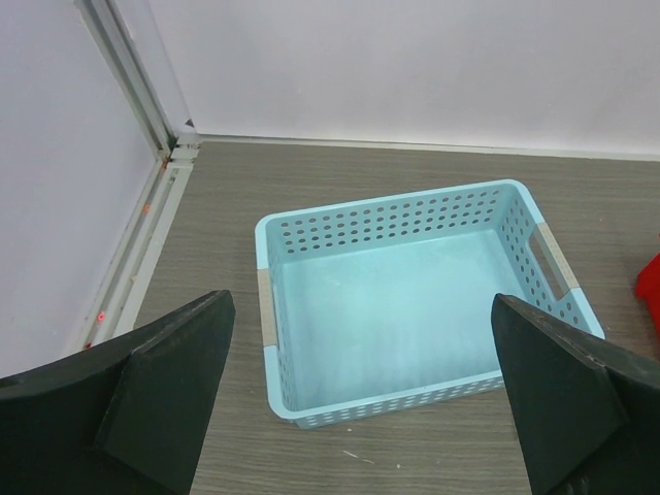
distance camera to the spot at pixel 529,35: 50.3 cm.
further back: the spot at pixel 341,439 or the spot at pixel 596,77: The spot at pixel 596,77.
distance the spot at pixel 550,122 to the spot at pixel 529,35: 13.8 cm.
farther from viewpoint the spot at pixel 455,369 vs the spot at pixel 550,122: The spot at pixel 550,122.
